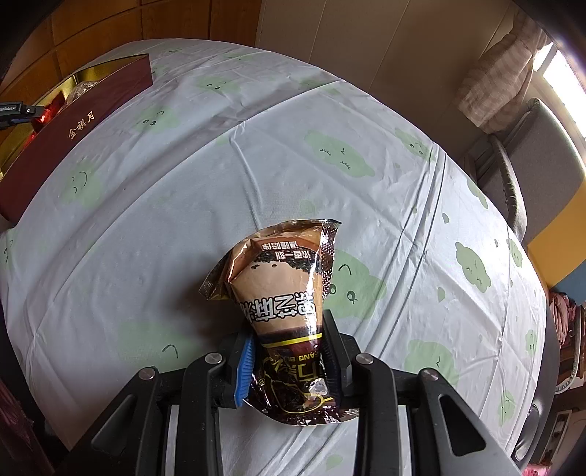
depth excess of the cloud-print tabletop located at (256, 153) over the brown glossy snack bag located at (282, 293)	76 mm.
farther item, pixel (428, 149) vs pixel (450, 127)	Pixel (450, 127).
the cloud-print tabletop located at (256, 153) → the brown glossy snack bag located at (282, 293) length	126 mm.
farther target (pixel (283, 96), pixel (151, 277))	Pixel (283, 96).
true distance pixel (428, 149) to pixel (283, 96)	201 mm.
